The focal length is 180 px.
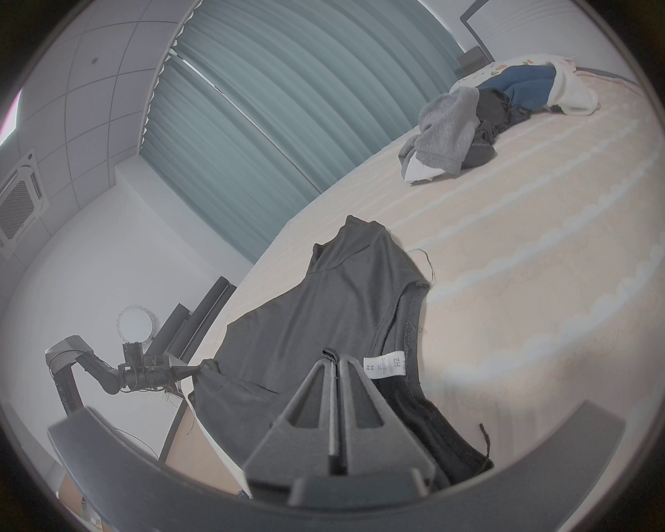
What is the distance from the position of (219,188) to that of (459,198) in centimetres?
244.3

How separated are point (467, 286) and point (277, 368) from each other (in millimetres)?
250

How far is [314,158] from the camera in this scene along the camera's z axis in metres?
1.464

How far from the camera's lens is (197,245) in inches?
84.47

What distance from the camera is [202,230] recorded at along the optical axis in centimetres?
222.4

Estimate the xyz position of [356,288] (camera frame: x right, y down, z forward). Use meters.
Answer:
(0.032, 0.029, 0.229)

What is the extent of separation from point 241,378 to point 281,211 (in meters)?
1.915

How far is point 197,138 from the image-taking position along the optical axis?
1.426 meters

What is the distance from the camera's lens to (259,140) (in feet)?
4.699

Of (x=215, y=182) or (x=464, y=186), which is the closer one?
(x=464, y=186)

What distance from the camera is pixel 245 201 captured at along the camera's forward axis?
1.959 metres

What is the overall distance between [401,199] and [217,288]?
2.535 meters

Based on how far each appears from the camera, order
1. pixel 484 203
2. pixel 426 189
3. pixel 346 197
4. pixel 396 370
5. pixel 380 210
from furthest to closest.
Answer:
pixel 346 197, pixel 380 210, pixel 426 189, pixel 484 203, pixel 396 370

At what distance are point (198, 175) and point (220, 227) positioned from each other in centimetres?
80.8

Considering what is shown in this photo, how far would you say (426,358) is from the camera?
120 mm

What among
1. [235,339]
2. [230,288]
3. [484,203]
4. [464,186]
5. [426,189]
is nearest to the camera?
[484,203]

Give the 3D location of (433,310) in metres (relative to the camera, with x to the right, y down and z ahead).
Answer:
(0.090, 0.039, 0.144)

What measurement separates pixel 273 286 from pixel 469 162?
558 millimetres

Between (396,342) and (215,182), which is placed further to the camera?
(215,182)

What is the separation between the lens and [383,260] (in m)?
0.226

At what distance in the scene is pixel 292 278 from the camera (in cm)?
45.6

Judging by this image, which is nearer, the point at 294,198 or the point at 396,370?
the point at 396,370

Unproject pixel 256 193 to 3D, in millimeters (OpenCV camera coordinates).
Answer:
(-858, -822, 1856)
